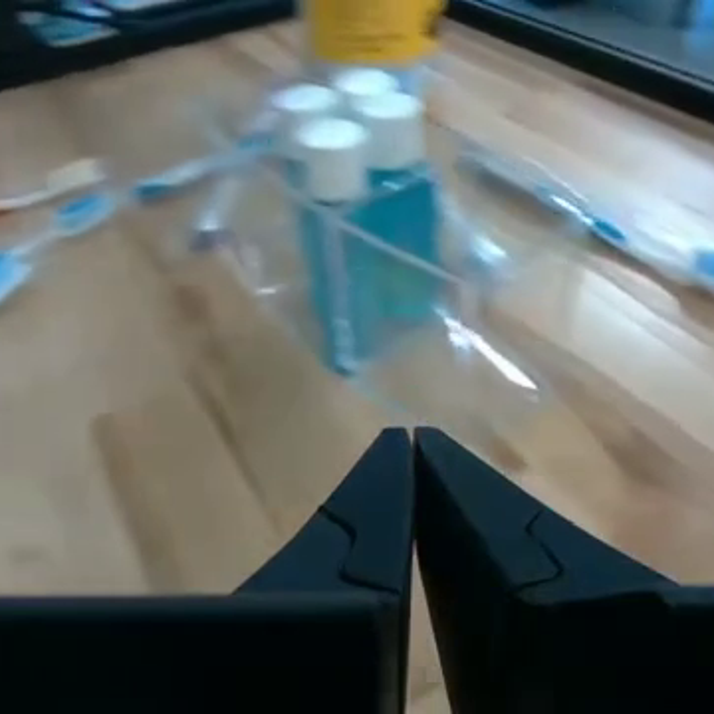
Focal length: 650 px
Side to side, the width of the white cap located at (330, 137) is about 0.022m.
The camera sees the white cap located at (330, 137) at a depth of 0.222m.
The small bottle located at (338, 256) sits 0.240m from the camera.
